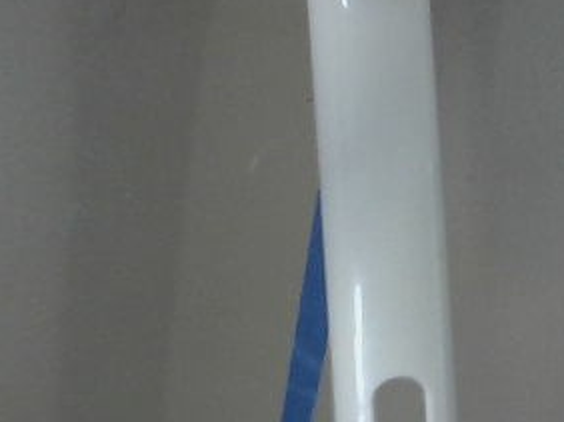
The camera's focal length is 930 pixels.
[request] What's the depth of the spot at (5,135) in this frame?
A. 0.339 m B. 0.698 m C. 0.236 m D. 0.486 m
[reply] C.
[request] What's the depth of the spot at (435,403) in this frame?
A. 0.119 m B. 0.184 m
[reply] B.
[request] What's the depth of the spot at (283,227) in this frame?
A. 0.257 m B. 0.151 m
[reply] A.
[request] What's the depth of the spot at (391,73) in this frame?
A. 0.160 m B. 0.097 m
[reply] A.
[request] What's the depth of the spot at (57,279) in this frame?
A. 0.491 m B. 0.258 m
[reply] B.
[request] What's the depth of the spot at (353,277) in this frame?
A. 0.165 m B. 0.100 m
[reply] A.
